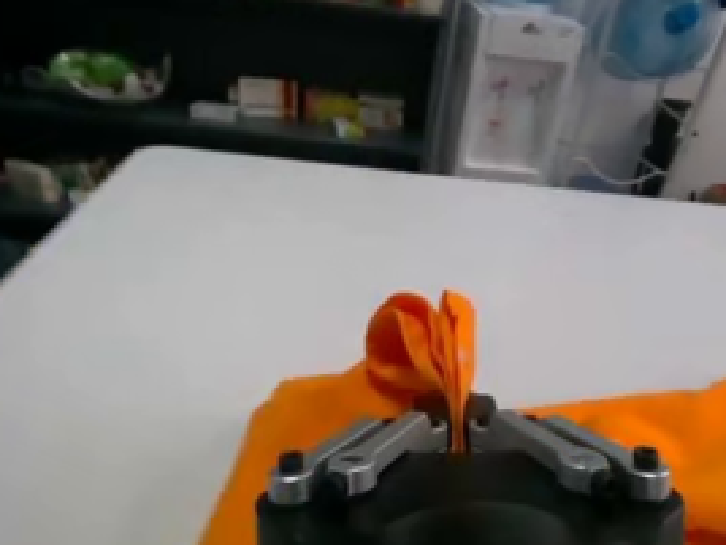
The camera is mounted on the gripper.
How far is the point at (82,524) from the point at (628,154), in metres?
2.11
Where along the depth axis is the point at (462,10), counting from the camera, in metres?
1.53
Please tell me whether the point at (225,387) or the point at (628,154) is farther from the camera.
point at (628,154)
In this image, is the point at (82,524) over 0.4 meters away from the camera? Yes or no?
No.
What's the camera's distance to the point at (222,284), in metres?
0.42
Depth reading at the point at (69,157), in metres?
1.96
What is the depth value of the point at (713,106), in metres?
1.86
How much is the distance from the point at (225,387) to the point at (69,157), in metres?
1.92
